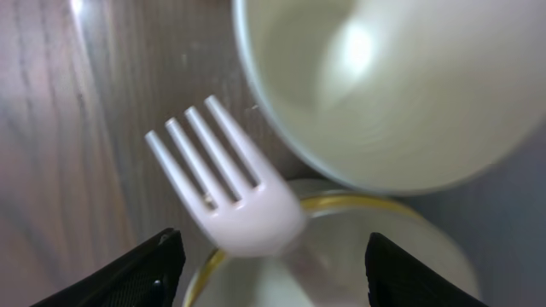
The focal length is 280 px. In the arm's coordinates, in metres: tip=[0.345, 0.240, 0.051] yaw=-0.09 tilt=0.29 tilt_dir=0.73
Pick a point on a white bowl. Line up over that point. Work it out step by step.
White bowl: at (361, 85)
Going straight down, the gripper lands at: (248, 191)
Gap right in the picture ≈ 0.057 m
Gap up in the picture ≈ 0.057 m
Picture right, in the arm's axes = (cos(yaw), sin(yaw)) = (cos(-0.09), sin(-0.09)) = (0.996, -0.090)
Picture up, in the arm's axes = (-sin(yaw), cos(yaw)) = (0.090, 0.996)
Move = gap right × picture right + gap up × picture up = 0.057 × (0.996, -0.090) + 0.057 × (0.090, 0.996) = (0.062, 0.052) m
New position = tip + move = (0.345, 0.240) + (0.062, 0.052) = (0.407, 0.292) m
Distance to move = √(0.062² + 0.052²) = 0.081 m
Lined up already (within 0.02 m)? 0.081 ≥ 0.02, so no
